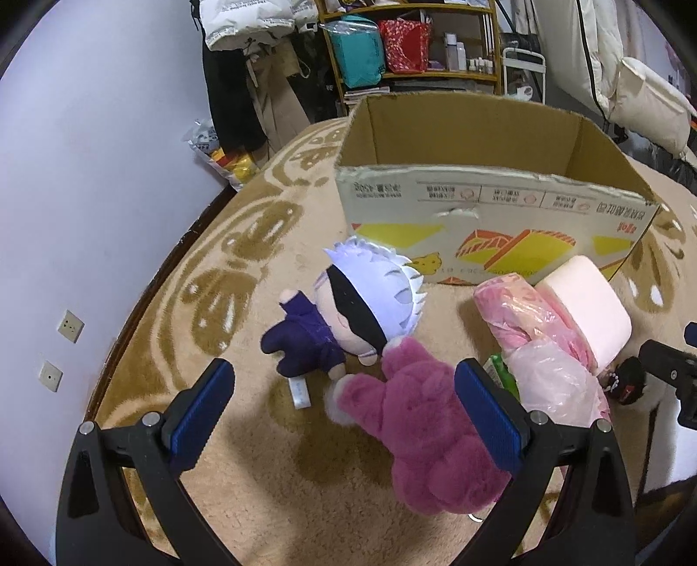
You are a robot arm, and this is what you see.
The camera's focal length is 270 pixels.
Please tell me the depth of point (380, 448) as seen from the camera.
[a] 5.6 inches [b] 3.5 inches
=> [a]
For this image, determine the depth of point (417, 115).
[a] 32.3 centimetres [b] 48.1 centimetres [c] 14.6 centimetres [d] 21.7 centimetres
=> [d]
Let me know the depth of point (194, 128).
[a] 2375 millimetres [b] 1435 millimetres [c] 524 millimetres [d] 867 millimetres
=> [d]
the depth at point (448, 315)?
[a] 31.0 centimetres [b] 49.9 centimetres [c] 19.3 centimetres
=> [c]
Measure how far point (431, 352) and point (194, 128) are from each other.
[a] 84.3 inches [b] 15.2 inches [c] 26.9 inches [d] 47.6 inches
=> [d]
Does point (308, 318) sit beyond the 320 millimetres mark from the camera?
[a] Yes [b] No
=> [b]
